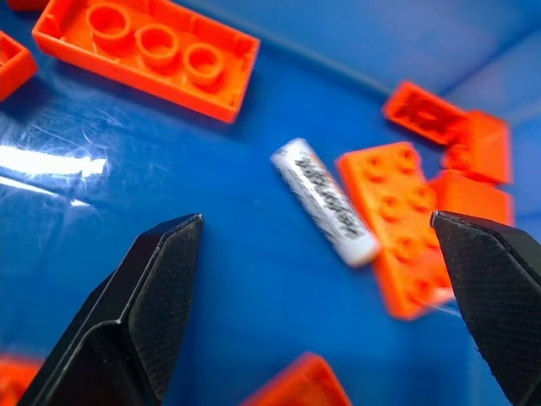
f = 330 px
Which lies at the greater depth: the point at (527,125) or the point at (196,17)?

The point at (527,125) sits farther back.

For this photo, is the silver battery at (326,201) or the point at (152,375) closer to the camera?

The point at (152,375) is closer.

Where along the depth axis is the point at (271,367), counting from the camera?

It's 3.9 inches away.

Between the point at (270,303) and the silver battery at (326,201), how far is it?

Looks like 1.5 inches.

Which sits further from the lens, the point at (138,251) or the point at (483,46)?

That would be the point at (483,46).

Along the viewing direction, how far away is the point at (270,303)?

Maybe 4.1 inches.

